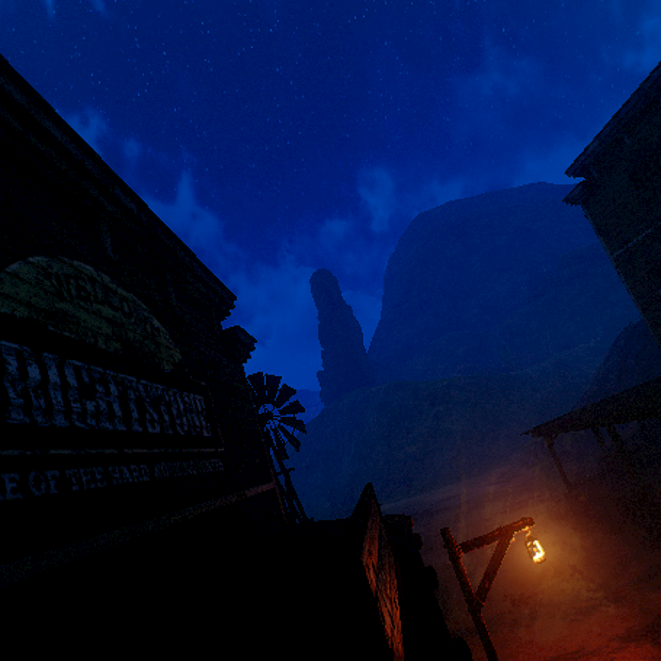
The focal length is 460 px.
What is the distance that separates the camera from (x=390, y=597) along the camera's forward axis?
3.09 metres

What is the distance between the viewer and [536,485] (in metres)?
28.2

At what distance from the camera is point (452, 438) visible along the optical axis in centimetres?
4969

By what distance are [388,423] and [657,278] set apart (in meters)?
44.0

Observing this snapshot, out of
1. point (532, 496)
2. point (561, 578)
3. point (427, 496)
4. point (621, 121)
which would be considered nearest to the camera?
point (561, 578)

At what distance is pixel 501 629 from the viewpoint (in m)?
11.6

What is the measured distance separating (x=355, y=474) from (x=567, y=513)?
126ft

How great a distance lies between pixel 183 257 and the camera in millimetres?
7286

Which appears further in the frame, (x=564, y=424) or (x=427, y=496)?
(x=427, y=496)

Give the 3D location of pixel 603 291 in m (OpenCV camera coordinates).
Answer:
(41.37, -5.95, 69.86)

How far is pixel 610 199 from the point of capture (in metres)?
17.4

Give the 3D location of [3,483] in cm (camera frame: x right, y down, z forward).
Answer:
(-201, 94, 290)

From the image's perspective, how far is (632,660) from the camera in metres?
8.70

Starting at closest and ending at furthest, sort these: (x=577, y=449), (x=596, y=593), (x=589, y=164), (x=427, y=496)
(x=596, y=593) → (x=589, y=164) → (x=577, y=449) → (x=427, y=496)

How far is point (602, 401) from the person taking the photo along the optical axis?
18147 mm

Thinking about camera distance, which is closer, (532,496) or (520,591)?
(520,591)

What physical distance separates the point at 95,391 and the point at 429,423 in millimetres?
51258

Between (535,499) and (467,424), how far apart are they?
83.4 ft

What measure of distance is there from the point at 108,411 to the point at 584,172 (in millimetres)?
19631

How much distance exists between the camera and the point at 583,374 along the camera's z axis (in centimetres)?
5655

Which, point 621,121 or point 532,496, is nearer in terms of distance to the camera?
point 621,121

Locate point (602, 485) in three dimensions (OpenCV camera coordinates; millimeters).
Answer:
(10690, 6102, 18283)

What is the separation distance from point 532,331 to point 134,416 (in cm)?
8271
